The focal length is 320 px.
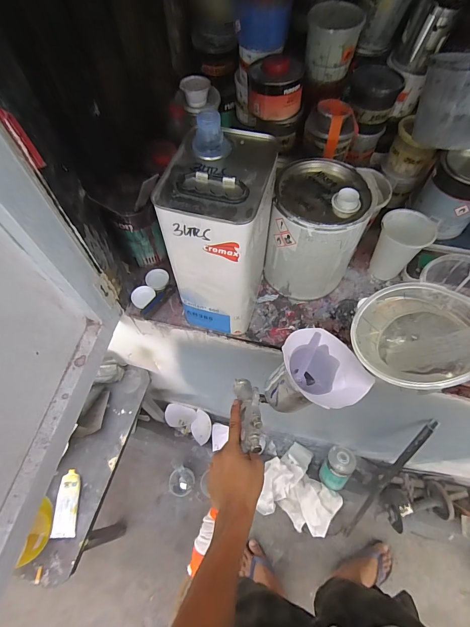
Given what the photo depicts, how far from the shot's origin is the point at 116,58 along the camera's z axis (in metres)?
0.507

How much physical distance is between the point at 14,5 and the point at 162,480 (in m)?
1.403

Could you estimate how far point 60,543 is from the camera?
2.576ft

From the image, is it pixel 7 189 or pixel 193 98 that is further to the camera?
pixel 193 98

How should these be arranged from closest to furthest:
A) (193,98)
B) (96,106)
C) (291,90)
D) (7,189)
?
(7,189) → (96,106) → (291,90) → (193,98)

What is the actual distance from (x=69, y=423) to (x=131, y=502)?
1.003 metres

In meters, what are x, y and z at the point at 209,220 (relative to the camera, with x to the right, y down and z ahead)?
(-0.028, -0.103, 0.355)

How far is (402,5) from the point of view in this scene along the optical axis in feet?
1.778

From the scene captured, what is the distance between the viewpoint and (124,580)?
120.1 cm

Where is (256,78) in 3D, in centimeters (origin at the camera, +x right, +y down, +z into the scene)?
(3.8, -41.5, 57.0)

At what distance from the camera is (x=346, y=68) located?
0.579 meters

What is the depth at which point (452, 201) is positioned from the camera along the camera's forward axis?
0.594 meters

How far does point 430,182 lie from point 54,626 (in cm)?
178.2

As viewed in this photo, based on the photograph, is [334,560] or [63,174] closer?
[63,174]

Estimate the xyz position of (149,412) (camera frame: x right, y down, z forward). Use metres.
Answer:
(-0.366, 0.427, 1.385)

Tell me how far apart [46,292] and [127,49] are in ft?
1.375

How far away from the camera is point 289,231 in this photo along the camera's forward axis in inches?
19.74

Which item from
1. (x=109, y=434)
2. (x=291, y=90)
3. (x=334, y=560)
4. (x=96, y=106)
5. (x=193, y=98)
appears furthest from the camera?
(x=334, y=560)

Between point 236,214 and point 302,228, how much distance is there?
0.526ft

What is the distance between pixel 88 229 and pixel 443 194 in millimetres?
621

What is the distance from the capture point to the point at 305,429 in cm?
134.3

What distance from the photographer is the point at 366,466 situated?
4.426 ft

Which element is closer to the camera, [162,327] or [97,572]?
[162,327]
